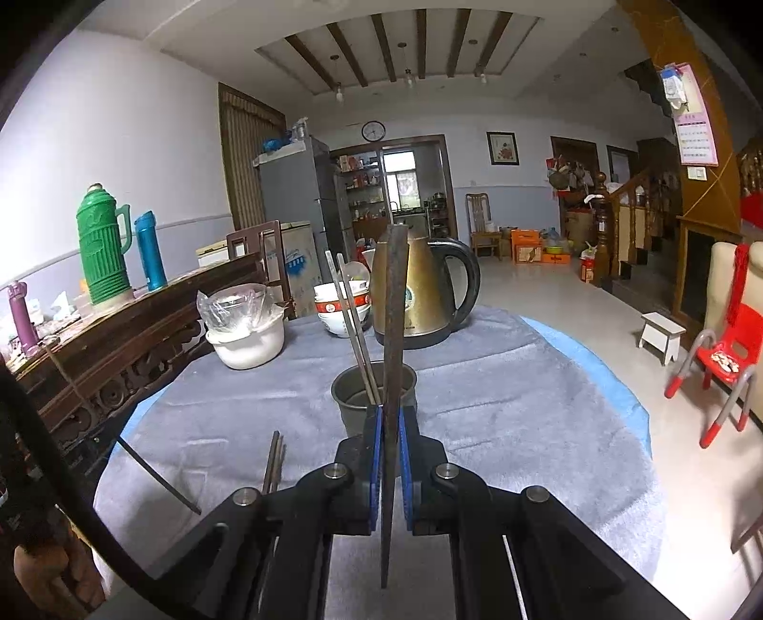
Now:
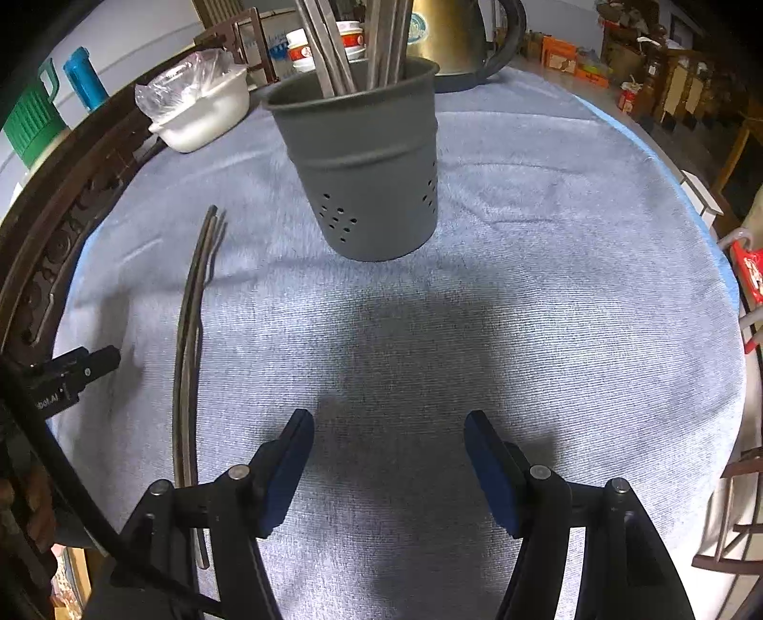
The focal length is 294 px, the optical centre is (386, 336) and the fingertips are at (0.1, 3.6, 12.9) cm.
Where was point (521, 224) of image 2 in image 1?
[471, 448]
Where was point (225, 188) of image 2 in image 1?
[277, 418]
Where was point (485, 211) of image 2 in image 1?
[449, 443]
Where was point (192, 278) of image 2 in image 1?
[269, 477]
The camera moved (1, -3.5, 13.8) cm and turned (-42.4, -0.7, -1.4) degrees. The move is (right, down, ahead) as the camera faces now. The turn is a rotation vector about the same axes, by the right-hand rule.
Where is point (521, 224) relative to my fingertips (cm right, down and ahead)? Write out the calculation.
Same point in image 1: (471, 448)
Lens distortion: too large to triangulate
Estimated depth: about 16.5 cm
Right of the camera: about 8.7 cm
Down from the camera: about -7.2 cm
Offset = (right, down, depth) - fingertips = (8.7, -7.2, 16.5) - (0.1, 3.6, 12.9) = (8.6, -10.8, 3.6) cm
Between the fingers? no
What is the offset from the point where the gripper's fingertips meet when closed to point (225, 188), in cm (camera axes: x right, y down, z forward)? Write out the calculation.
Same point in image 1: (277, 418)
Lens distortion: too large to triangulate
Estimated depth: about 23.6 cm
Right of the camera: about -16.2 cm
Down from the camera: about -14.9 cm
Offset = (right, down, depth) - fingertips = (-16.2, -14.9, 23.6) - (0.1, 3.6, 12.9) = (-16.3, -18.5, 10.7) cm
Between the fingers? no
